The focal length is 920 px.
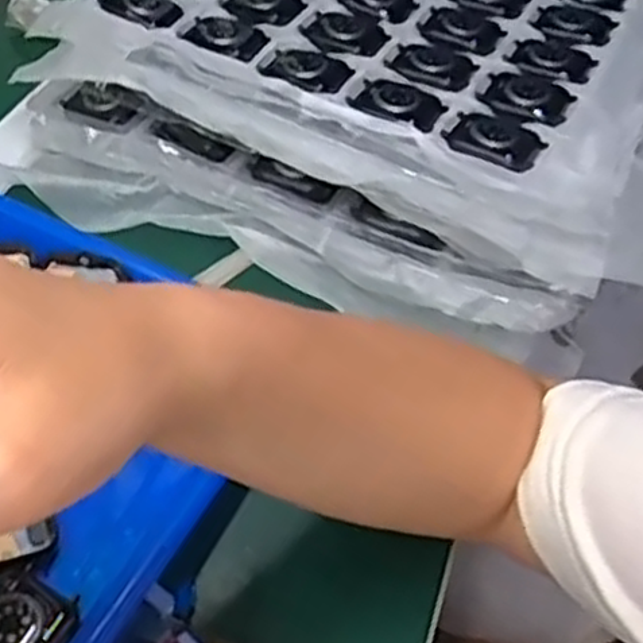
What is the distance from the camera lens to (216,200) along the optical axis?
48.7cm

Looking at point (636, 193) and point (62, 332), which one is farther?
point (636, 193)

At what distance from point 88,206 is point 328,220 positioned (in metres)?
0.13

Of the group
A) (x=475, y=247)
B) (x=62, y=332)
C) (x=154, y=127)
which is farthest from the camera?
(x=154, y=127)

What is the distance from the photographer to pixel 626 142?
49.8 centimetres

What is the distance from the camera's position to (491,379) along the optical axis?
334 mm

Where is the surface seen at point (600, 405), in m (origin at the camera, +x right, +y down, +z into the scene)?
(0.095, 0.028, 0.333)

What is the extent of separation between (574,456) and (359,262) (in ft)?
0.60

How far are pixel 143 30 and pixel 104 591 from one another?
0.29 m

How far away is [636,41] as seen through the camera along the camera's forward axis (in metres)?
0.53

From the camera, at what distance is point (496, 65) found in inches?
19.67

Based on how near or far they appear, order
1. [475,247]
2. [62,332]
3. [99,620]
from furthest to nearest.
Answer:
[475,247] > [99,620] > [62,332]

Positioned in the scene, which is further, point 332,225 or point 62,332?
point 332,225

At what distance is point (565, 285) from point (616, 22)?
0.608 feet

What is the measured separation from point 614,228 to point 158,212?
23.0 centimetres

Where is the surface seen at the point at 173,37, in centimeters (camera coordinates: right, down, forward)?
(-8.0, -15.5, 48.3)

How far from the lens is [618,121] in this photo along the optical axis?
1.635 ft

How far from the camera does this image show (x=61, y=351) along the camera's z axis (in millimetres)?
176

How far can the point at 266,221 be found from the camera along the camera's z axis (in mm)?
486

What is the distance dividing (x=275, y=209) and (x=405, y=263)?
73mm

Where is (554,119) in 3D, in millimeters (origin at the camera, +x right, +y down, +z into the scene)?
(116, -102, 471)

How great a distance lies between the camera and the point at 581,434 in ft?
1.06

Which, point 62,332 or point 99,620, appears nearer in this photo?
point 62,332
